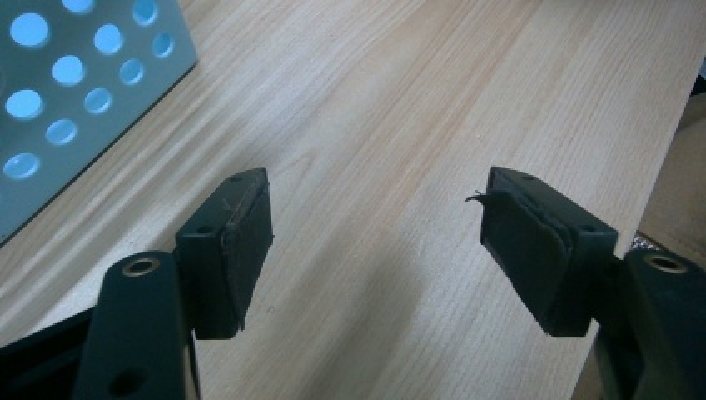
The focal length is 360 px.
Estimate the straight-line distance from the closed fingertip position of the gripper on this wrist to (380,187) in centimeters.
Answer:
3.7

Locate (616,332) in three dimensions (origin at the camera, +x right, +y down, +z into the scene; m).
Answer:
(0.048, 0.024, 0.065)

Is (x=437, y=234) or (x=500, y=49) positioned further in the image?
(x=500, y=49)

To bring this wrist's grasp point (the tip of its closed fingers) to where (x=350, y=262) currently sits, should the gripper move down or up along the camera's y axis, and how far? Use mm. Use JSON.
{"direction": "down", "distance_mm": 28}

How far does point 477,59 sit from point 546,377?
13.6 cm

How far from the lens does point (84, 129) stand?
0.406 feet

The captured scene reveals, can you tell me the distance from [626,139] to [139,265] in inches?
7.55

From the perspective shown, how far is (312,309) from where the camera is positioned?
127 mm

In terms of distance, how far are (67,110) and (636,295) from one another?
0.156 m

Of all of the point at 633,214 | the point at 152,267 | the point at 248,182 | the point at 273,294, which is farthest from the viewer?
the point at 633,214

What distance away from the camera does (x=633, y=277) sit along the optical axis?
63 mm

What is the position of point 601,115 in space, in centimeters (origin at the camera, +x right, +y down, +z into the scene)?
(11.3, -3.8, 16.3)

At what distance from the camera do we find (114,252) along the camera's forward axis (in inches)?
5.01

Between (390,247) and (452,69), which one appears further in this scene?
(452,69)

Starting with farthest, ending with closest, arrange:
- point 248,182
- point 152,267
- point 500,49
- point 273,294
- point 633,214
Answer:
point 500,49
point 633,214
point 273,294
point 248,182
point 152,267

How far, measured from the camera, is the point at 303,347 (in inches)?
4.81

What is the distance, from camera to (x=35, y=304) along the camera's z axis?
4.71 inches

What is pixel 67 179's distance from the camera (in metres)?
0.131

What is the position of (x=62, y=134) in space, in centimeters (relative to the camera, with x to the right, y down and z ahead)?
(-9.6, -2.2, 11.8)

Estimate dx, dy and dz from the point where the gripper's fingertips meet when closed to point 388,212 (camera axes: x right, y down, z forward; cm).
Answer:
(0.9, 0.9, 3.3)

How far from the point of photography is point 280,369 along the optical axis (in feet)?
0.392

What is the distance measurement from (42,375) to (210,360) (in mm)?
63

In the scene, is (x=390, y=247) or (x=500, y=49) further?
(x=500, y=49)

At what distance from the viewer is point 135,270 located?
0.239 ft

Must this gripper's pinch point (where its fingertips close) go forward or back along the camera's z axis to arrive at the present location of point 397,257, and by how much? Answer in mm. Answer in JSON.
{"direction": "forward", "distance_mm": 27}

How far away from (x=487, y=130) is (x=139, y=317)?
0.143m
